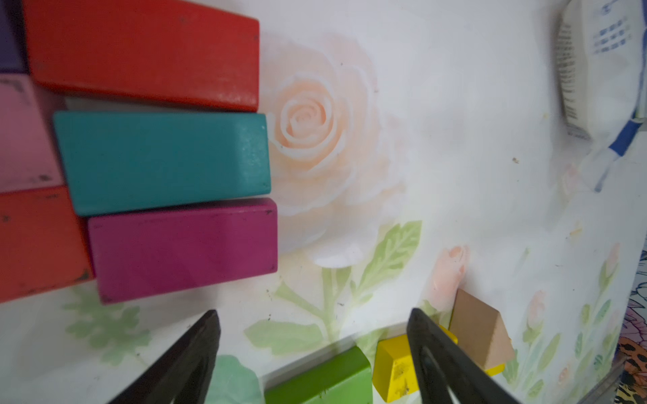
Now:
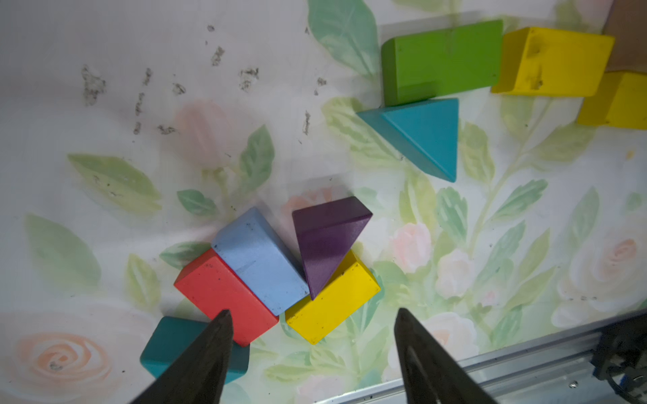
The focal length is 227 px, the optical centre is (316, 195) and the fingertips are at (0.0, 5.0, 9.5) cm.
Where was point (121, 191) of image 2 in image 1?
out of view
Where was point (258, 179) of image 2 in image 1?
out of view
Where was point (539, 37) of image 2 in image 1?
[401, 365]
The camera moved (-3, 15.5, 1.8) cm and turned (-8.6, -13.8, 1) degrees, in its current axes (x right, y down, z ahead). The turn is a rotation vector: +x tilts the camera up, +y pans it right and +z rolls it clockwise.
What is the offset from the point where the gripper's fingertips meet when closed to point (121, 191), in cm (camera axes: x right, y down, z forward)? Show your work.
Match in image 1: out of view, so can't triangulate
Depth ≈ 12.0 cm
Right of the camera = (x - centre x) · depth / focal length = (121 - 316) · 12.0 / 227 = -10.3 cm
Down from the camera = (y - centre y) · depth / focal length = (191 - 195) · 12.0 / 227 = -0.2 cm
Offset = (right, down, depth) - fingertips = (-10.3, -0.2, 12.0) - (0.0, 5.0, 9.5) = (-10.3, -5.2, 2.5) cm
Would the fingertips close on that exact spot? no
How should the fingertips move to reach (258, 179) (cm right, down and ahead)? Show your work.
Match in image 1: out of view, so can't triangulate
Depth ≈ 13.1 cm
Right of the camera = (x - centre x) · depth / focal length = (258 - 316) · 13.1 / 227 = -3.3 cm
Down from the camera = (y - centre y) · depth / focal length = (179 - 195) · 13.1 / 227 = -0.9 cm
Offset = (right, down, depth) - fingertips = (-3.3, -0.9, 13.1) - (0.0, 5.0, 9.5) = (-3.3, -5.9, 3.6) cm
Would the fingertips close on that exact spot? no
